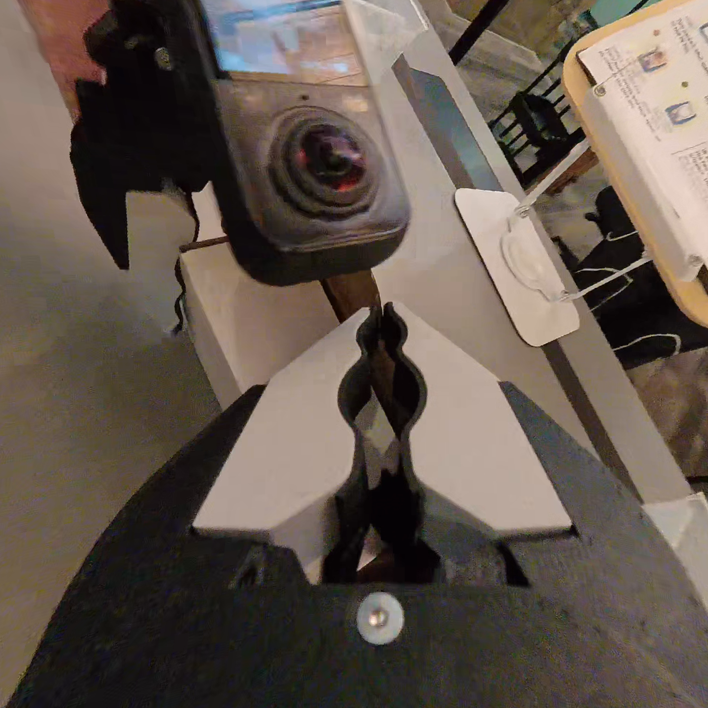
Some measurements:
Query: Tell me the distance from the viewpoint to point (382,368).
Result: Close to 0.147 meters.
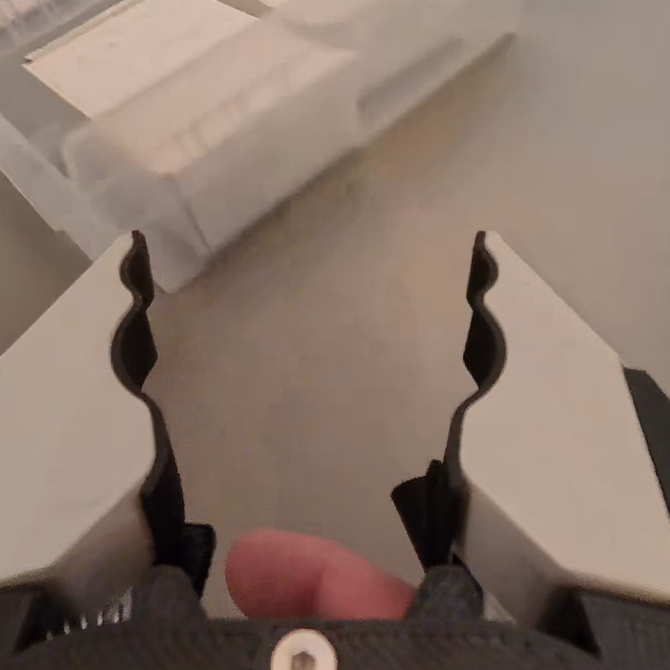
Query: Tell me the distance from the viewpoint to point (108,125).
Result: Close to 0.175 meters.
